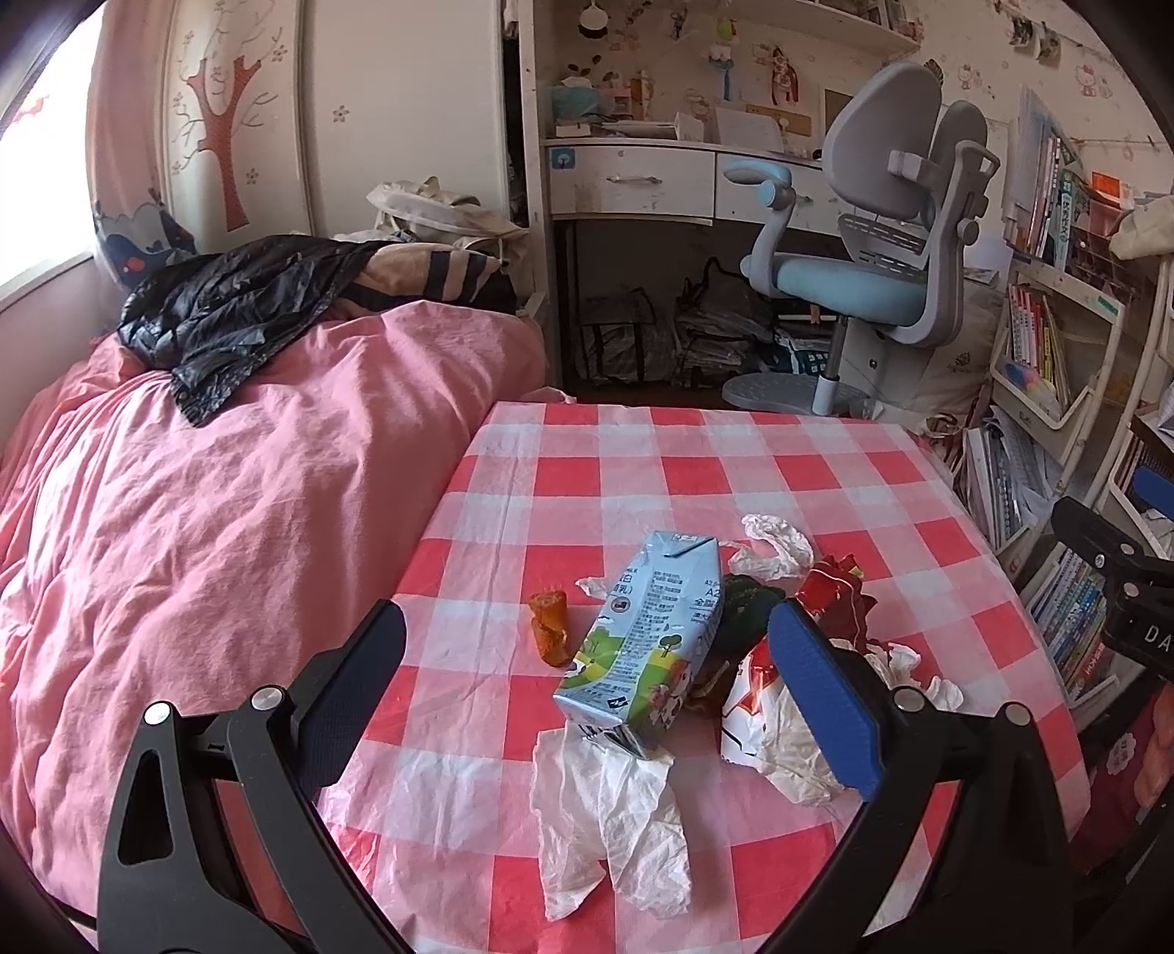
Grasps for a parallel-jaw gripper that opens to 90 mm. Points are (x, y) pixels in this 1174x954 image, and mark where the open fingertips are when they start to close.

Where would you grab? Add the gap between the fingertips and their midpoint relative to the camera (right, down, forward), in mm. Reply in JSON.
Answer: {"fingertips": [[565, 648], [703, 701]], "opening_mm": 80, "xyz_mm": [25, 104, 220]}

